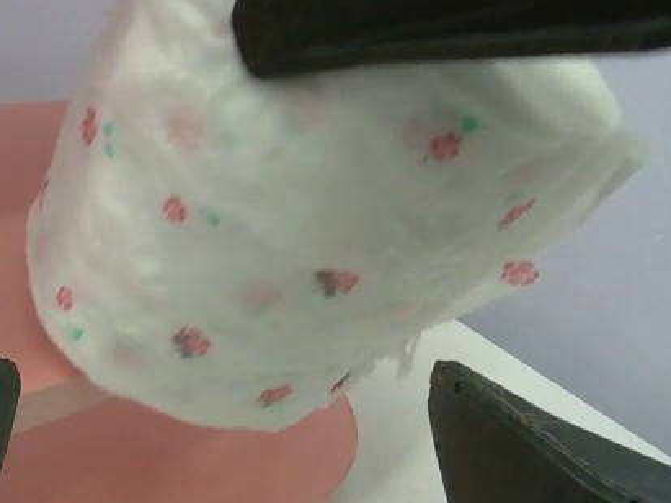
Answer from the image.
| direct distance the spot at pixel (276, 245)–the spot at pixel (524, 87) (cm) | 5 |
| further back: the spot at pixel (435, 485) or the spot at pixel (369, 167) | spot at pixel (435, 485) |
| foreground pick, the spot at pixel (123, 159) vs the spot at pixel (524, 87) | spot at pixel (524, 87) |
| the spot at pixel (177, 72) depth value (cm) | 14 |
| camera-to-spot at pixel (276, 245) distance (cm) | 14 |
